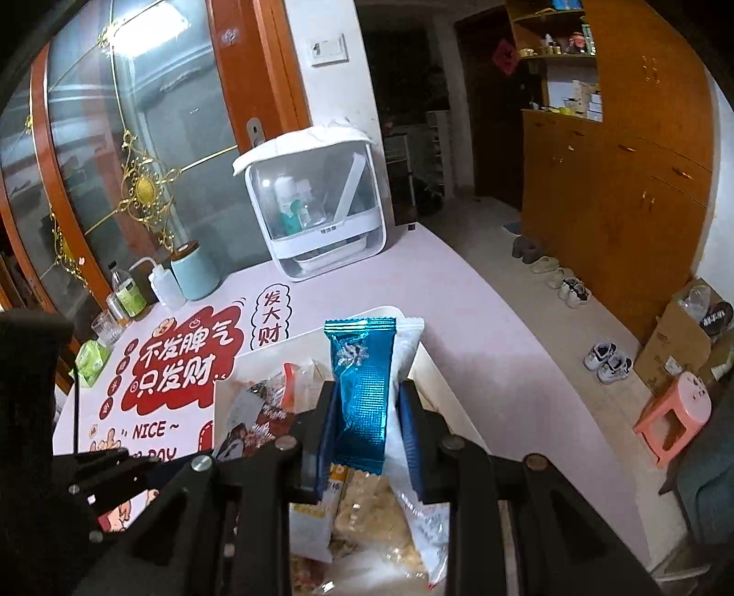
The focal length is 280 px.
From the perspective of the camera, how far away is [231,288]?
0.64 metres

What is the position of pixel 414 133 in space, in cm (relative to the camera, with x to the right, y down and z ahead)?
(47.0, -182.0, 234.3)

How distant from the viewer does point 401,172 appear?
7.606 ft

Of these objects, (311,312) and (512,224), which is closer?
(311,312)

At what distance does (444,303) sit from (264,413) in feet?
1.07

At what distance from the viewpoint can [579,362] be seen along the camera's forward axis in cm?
106.2

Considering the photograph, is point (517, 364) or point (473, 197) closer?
point (517, 364)

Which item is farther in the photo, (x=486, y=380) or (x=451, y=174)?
(x=451, y=174)

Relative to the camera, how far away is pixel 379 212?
0.55 metres

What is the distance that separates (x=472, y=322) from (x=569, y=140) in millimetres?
1599

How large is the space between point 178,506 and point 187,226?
0.79m

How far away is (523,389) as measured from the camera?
1.014 feet

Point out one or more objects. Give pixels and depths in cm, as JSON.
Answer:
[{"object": "white packet", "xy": [405, 348], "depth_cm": 12.7}, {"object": "blue foil packet", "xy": [363, 390], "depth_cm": 11.9}]

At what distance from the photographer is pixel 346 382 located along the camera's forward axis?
121mm

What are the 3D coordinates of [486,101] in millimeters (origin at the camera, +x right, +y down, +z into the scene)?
(1189, -2139, 2003)

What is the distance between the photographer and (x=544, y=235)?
1.62m

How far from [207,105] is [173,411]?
68.8 centimetres

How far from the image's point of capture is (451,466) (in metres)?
0.07
